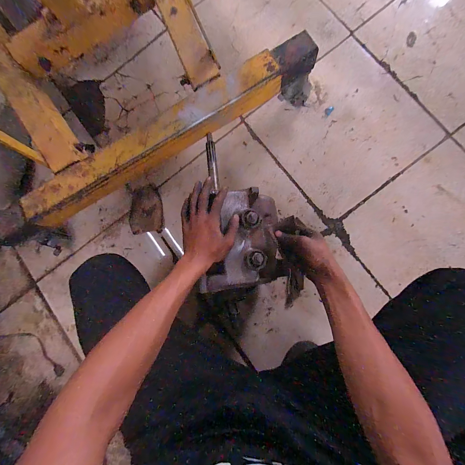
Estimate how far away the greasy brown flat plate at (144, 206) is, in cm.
70.4
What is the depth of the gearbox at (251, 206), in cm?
50.2
